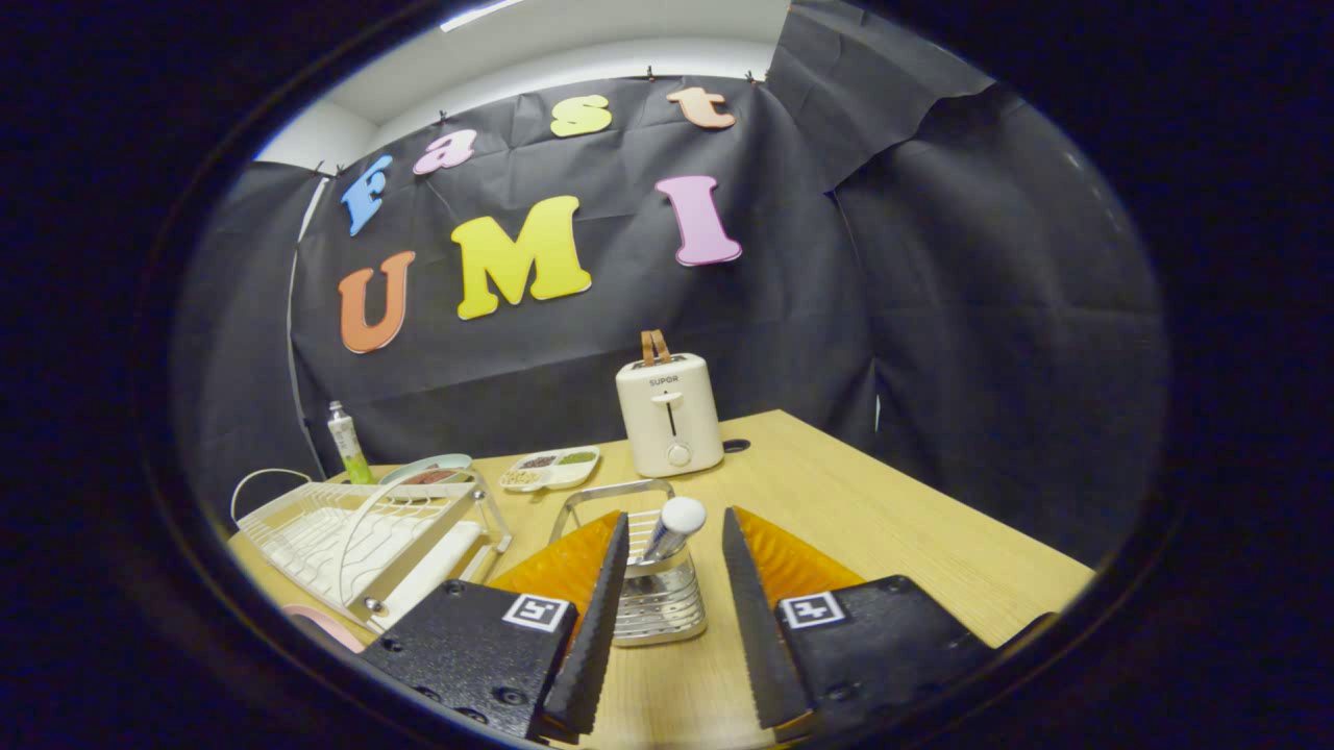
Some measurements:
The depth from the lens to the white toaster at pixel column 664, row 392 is 15.4 inches.
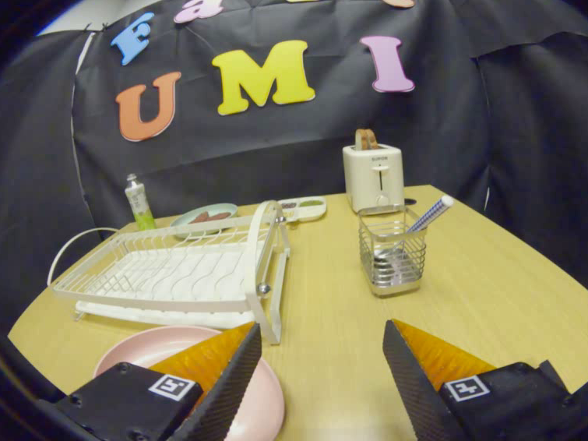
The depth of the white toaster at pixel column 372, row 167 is 20.3 inches.
